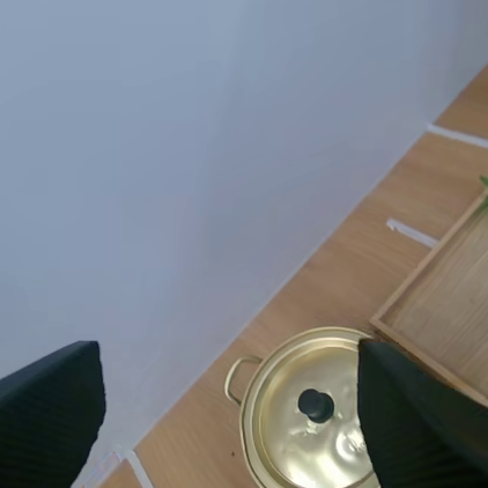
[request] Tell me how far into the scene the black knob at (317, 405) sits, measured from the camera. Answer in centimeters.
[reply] about 39.5 centimeters
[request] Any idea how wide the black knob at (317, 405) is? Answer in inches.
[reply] about 1.3 inches
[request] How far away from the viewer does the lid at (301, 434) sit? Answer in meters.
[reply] about 0.413 meters
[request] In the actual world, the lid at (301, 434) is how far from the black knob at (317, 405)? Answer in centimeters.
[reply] about 4.0 centimeters
